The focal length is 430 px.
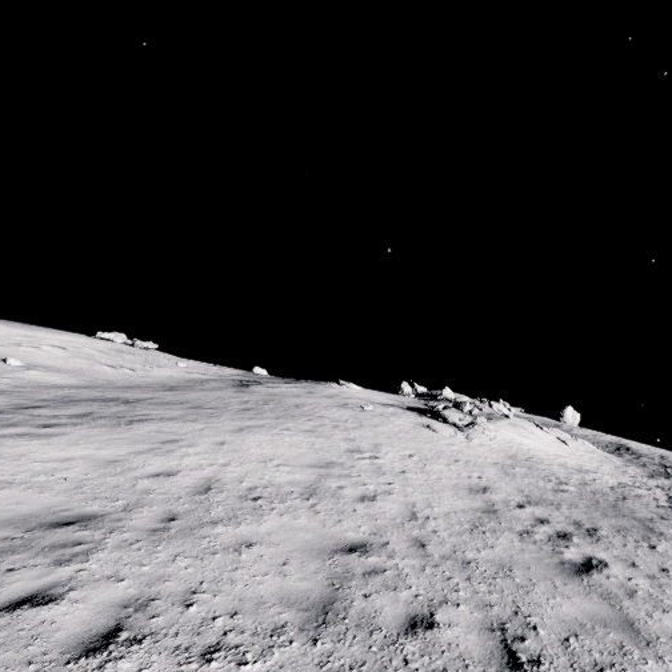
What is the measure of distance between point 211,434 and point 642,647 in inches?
394

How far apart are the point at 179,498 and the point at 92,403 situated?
7649mm

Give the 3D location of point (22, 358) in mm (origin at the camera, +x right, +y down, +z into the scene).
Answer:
(-12256, 896, 17881)

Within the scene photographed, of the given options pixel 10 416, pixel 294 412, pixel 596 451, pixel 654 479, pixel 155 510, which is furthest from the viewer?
pixel 596 451

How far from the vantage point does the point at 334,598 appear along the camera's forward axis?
17.7 feet

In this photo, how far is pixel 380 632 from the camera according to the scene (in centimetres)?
479

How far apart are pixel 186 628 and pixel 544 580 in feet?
17.2

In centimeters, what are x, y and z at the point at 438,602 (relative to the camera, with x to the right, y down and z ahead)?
(135, 347, 554)

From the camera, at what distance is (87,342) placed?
2436 cm

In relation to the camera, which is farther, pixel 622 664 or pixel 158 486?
pixel 158 486

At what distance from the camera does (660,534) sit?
9.70 meters

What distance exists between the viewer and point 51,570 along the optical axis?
17.4 feet

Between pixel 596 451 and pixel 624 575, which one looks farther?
pixel 596 451

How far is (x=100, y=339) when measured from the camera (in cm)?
2861

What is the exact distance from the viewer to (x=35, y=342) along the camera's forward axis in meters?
20.4

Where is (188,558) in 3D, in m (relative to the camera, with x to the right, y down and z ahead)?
(-1.92, 2.94, 5.88)

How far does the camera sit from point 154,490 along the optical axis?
26.6ft

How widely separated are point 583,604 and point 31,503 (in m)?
8.32

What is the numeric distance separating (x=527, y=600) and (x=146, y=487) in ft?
21.7

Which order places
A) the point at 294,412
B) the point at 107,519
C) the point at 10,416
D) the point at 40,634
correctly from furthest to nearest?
the point at 294,412 > the point at 10,416 > the point at 107,519 > the point at 40,634

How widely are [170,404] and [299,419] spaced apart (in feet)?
14.2

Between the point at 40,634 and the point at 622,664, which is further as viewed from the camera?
the point at 622,664

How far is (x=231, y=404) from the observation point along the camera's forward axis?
15926 millimetres
